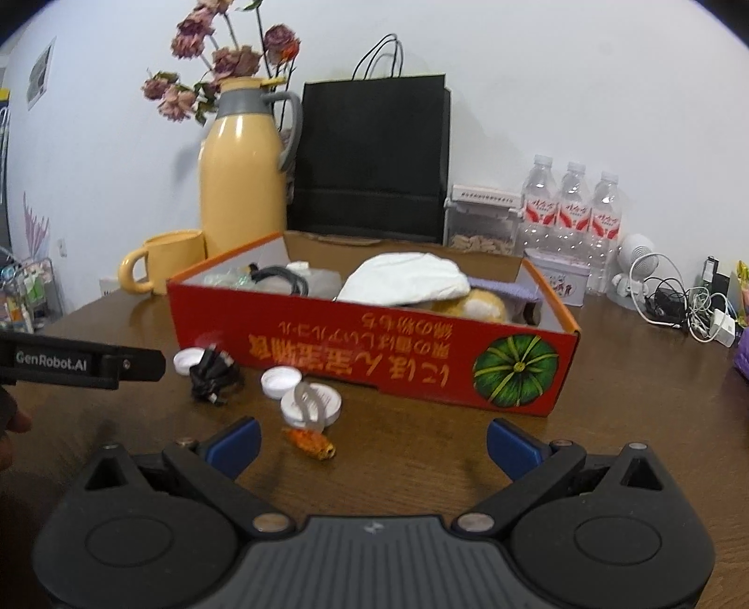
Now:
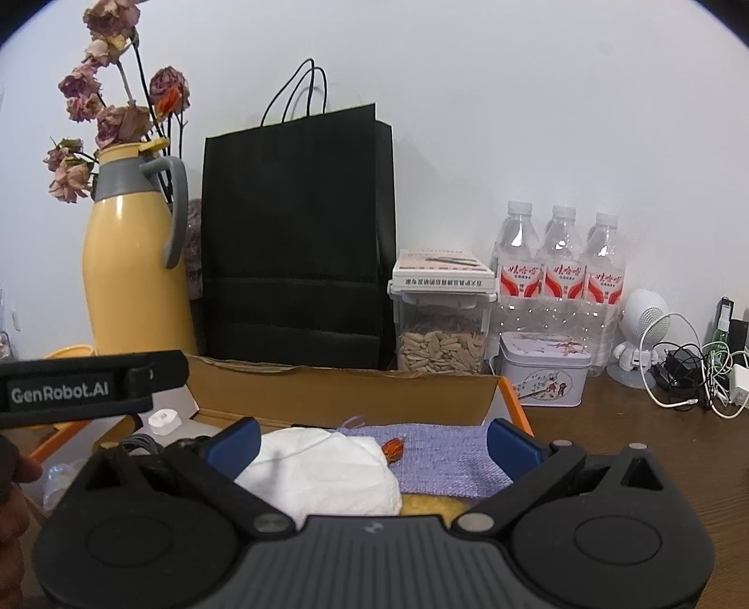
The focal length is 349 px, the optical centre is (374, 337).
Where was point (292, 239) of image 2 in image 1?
[374, 163]
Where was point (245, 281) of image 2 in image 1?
[331, 192]
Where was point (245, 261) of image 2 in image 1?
[333, 177]
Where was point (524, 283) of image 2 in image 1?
[543, 213]
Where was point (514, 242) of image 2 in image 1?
[537, 185]
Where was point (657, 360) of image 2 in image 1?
[648, 293]
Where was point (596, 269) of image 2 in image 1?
[599, 211]
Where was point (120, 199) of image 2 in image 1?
[240, 117]
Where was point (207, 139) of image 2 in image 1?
[306, 84]
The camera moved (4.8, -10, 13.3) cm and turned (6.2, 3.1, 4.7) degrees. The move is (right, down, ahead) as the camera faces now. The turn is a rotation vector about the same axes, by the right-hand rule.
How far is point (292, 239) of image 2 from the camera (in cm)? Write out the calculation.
Match in image 1: (374, 163)
Lens distortion: too large to triangulate
Estimated depth ~ 39.1 cm
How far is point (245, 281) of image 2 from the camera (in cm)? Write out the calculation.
Match in image 1: (331, 192)
Lens distortion: too large to triangulate
Estimated depth ~ 42.1 cm
